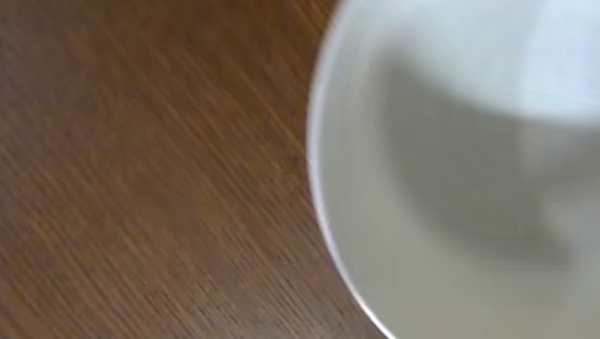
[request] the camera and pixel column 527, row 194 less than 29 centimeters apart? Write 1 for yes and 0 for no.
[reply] 1
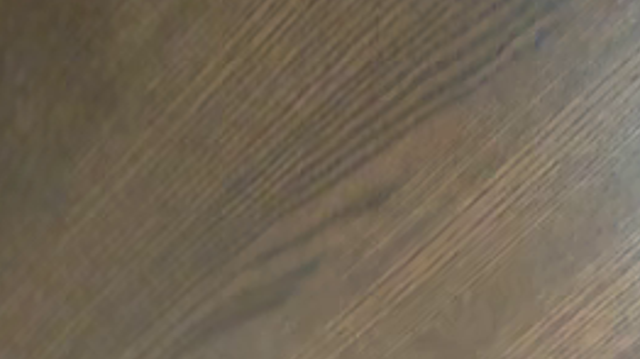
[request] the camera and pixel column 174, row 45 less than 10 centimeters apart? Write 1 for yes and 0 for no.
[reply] 0
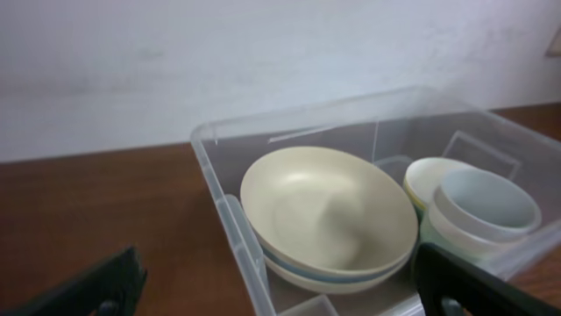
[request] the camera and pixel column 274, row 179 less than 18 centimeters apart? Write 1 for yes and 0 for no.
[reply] 0
